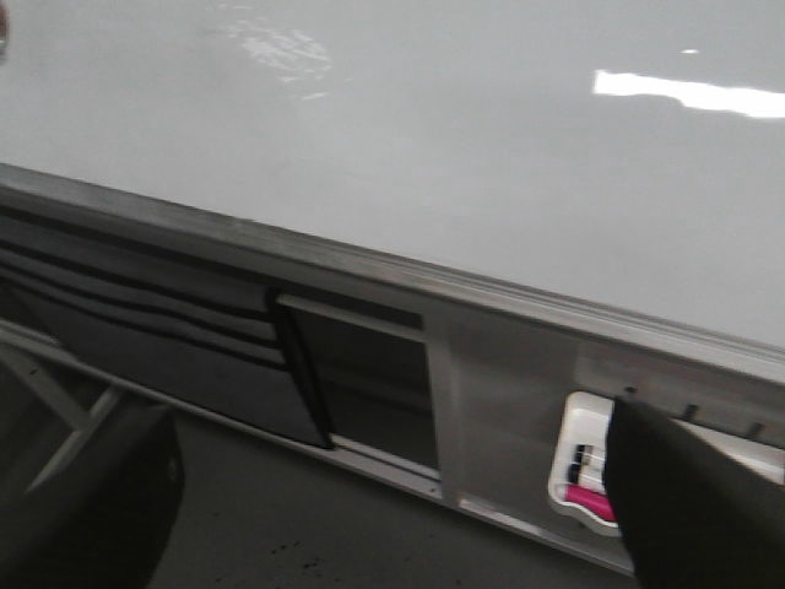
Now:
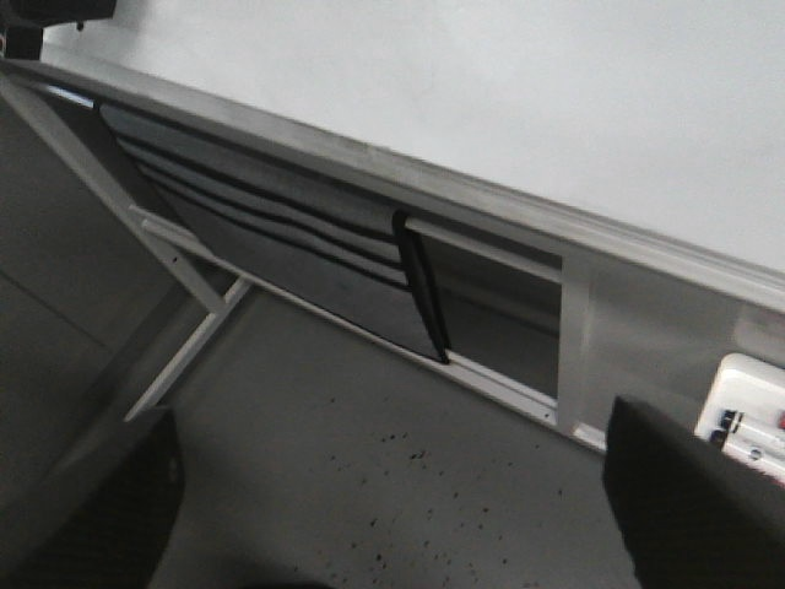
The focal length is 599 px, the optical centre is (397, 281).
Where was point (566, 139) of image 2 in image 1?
[408, 202]
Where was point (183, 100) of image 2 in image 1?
[43, 187]
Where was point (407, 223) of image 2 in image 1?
[279, 299]
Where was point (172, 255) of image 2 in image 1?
[29, 368]
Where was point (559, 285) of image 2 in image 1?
[423, 344]
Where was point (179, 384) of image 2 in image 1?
hidden
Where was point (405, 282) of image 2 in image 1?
[282, 362]
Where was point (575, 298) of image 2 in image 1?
[439, 356]
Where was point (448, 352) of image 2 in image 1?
[331, 436]
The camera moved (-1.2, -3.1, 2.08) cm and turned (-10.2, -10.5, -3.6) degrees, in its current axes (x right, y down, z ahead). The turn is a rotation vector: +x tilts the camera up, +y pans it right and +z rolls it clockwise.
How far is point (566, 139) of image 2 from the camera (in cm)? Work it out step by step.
In image 1: (408, 202)
Lens distortion: small
With the camera's turn undone = (408, 202) rotated by (10.2, 10.5, 3.6) degrees = (531, 91)
Parallax in y = 91 − 139 = -48 px
Pixels from centre = 91 − 281 = -190 px
Depth = (focal length × move down − pixels from centre × move ahead) / parallax = (599 × (-3.1) − (-190) × 2.08) / (-48) = (-1856.9 − (-395.2)) / (-48) = -1461.7 / (-48) = 30.5 cm
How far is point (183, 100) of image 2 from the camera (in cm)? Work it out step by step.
In image 1: (43, 187)
Lens distortion: small
With the camera's turn undone = (43, 187) rotated by (10.2, 10.5, 3.6) degrees = (175, 68)
Parallax in y = 68 − 100 = -32 px
Pixels from centre = 68 − 281 = -213 px
Depth = (focal length × move down − pixels from centre × move ahead) / parallax = (599 × (-3.1) − (-213) × 2.08) / (-32) = (-1856.9 − (-443.04)) / (-32) = -1413.86 / (-32) = 44.2 cm
